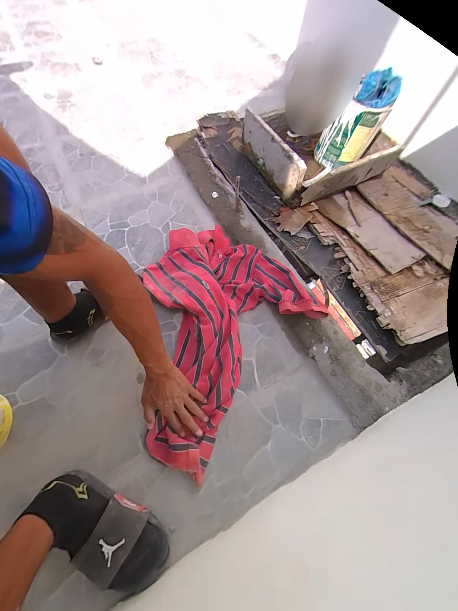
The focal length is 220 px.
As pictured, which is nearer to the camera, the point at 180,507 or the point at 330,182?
the point at 180,507

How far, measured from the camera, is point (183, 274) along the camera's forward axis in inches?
24.57

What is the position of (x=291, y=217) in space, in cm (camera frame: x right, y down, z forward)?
(21.7, -30.6, 75.9)

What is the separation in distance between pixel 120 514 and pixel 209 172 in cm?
97.7

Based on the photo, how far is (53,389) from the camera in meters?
0.54

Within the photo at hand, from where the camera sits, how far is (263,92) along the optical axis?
45.22 inches

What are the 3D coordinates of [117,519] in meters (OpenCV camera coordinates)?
(-0.195, 0.376, 0.382)

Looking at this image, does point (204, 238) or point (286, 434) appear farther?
point (204, 238)

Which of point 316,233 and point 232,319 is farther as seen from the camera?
point 316,233

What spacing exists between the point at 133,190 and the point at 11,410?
74.2 centimetres

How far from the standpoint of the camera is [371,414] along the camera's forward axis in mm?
501

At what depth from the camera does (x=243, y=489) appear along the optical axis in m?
0.45

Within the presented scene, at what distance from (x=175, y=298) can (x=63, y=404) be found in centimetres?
36.9

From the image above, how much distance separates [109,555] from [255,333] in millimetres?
501

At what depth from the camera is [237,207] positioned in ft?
2.52

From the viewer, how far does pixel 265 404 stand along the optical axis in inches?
20.86

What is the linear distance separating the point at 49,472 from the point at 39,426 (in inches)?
4.14

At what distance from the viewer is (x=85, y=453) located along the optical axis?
1.599 feet

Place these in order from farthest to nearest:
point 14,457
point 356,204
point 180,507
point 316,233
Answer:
point 356,204 → point 316,233 → point 14,457 → point 180,507

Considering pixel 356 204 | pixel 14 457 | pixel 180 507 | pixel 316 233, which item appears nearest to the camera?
pixel 180 507

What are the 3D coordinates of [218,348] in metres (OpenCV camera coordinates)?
(-0.025, 0.105, 0.533)

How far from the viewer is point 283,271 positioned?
2.091 feet

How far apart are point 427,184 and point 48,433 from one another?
1509 millimetres
